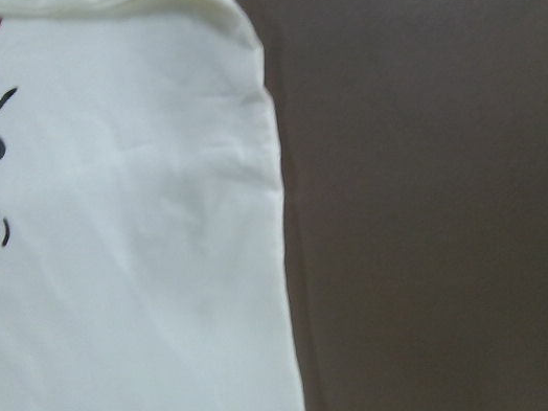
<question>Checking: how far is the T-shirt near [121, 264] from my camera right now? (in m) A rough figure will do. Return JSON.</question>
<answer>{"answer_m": 0.25}</answer>
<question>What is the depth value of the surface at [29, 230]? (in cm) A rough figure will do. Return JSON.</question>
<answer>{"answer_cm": 27}</answer>
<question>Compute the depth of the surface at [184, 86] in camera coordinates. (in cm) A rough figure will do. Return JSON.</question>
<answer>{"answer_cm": 25}</answer>
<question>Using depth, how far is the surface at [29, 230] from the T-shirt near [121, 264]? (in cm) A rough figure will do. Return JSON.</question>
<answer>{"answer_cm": 6}</answer>
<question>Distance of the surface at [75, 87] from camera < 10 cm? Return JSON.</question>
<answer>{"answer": false}</answer>
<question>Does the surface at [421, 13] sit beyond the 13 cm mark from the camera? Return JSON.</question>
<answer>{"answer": true}</answer>
